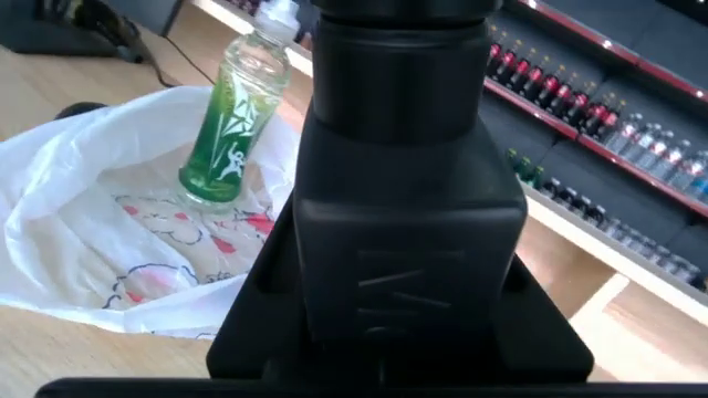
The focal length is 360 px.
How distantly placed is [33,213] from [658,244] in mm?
2434

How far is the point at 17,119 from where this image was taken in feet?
1.29

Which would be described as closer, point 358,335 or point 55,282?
point 358,335

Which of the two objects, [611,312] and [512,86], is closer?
[611,312]

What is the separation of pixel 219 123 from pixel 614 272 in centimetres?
50.3

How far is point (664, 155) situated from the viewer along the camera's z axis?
1773 mm

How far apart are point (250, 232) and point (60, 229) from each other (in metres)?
0.18

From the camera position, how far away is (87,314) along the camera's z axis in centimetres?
21.6

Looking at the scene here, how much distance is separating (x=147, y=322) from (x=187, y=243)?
0.12 metres

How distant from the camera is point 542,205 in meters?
0.45

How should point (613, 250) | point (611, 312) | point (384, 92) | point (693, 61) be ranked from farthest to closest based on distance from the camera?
point (693, 61), point (611, 312), point (613, 250), point (384, 92)

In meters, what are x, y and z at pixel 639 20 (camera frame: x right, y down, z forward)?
(1.473, -0.917, 1.820)

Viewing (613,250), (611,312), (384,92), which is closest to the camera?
(384,92)

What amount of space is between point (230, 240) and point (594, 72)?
89.95 inches

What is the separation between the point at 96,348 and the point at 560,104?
221.2 cm

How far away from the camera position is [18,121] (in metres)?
0.39

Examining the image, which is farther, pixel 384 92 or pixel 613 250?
pixel 613 250

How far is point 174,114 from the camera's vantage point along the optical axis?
389 millimetres

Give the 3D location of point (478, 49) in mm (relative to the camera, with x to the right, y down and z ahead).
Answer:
(22, -26, 61)

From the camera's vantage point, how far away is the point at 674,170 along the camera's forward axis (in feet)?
5.78

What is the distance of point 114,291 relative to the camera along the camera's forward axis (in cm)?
25.5

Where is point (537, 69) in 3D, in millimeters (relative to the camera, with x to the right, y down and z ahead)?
(1014, -715, 1956)

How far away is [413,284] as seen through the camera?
6.4 centimetres
